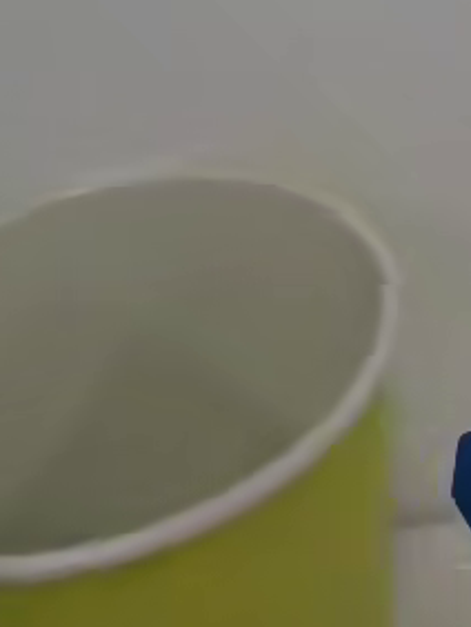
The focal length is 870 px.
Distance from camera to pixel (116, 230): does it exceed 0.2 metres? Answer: Yes.
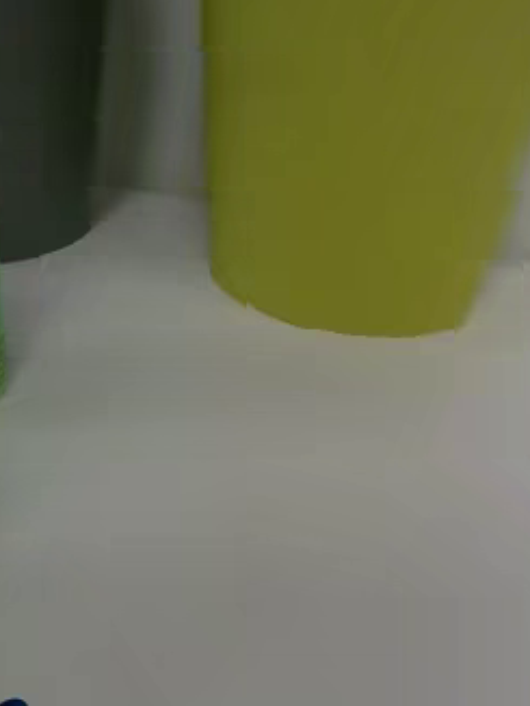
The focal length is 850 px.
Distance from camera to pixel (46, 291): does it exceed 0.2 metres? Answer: Yes.
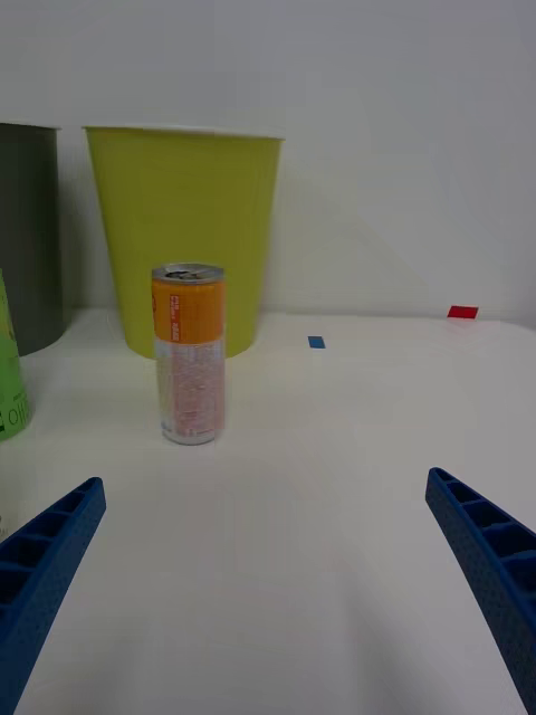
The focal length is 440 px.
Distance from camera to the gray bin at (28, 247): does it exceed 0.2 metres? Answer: Yes.
